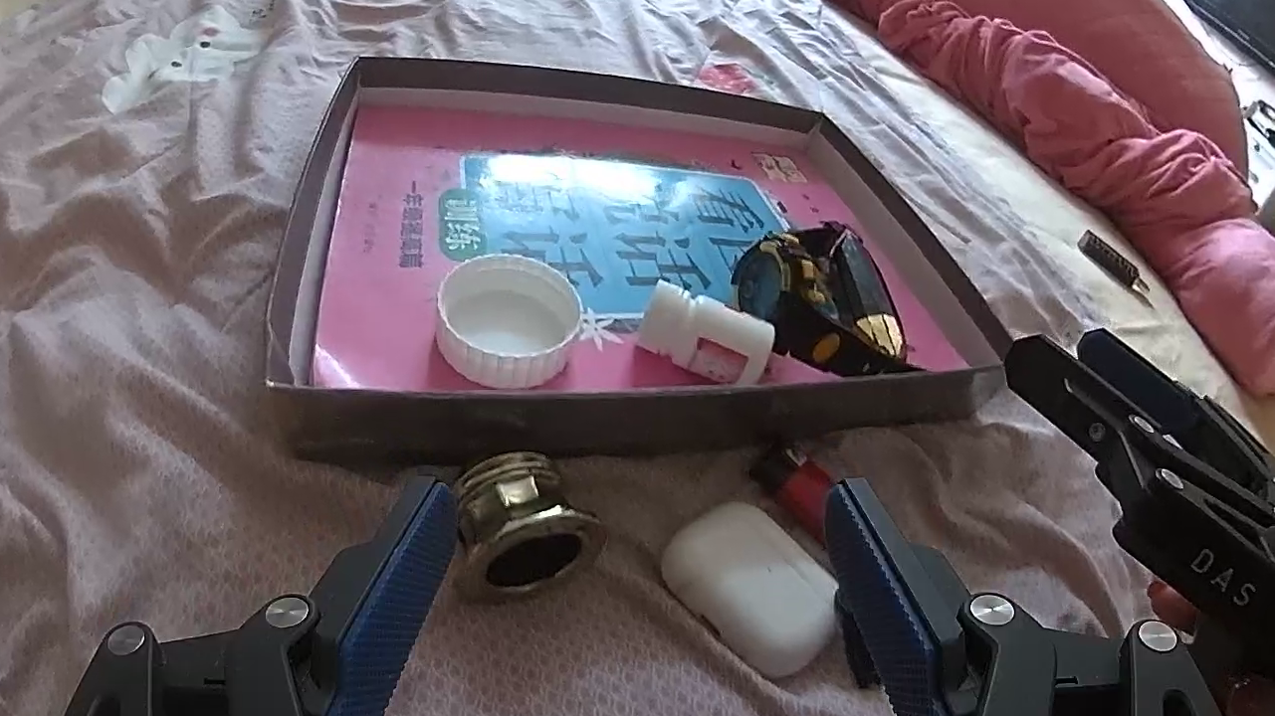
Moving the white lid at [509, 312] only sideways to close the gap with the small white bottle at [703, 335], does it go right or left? Right.
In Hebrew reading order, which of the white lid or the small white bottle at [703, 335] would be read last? The white lid.
